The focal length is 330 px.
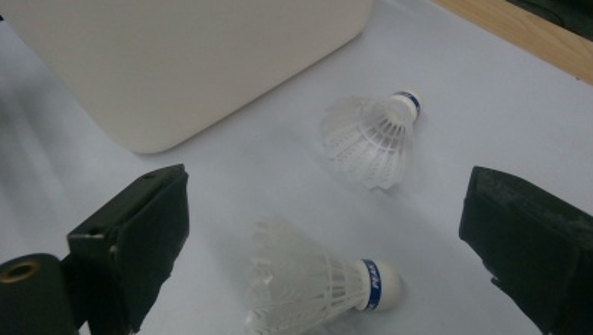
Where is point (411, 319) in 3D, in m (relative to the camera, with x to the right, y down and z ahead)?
(0.063, 0.083, 0.178)

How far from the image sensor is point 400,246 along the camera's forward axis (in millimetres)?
200

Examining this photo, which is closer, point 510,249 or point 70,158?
point 510,249

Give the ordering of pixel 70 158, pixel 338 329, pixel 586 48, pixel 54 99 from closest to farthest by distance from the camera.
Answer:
pixel 338 329
pixel 70 158
pixel 54 99
pixel 586 48

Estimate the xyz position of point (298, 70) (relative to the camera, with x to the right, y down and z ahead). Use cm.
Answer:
(0.2, -7.8, 26.1)

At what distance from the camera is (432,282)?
7.42 inches

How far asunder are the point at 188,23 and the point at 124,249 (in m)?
0.137

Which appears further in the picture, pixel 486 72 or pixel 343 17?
pixel 486 72

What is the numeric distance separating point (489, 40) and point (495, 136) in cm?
11.6

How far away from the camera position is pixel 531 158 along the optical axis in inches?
9.21

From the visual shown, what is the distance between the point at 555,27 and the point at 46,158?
493 millimetres

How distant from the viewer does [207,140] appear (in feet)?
0.785

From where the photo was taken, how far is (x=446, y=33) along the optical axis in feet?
1.009

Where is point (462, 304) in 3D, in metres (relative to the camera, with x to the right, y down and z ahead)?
(0.093, 0.077, 0.182)

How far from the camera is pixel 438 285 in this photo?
0.188 m

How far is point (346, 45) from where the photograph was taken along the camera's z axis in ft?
0.972

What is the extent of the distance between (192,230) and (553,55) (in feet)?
1.230

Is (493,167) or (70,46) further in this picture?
(493,167)

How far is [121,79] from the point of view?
0.542ft

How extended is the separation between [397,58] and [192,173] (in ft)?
0.661

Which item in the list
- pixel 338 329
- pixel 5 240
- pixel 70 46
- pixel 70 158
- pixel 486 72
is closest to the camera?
pixel 70 46

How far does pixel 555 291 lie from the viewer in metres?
0.063

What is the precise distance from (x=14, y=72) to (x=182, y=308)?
0.262 metres
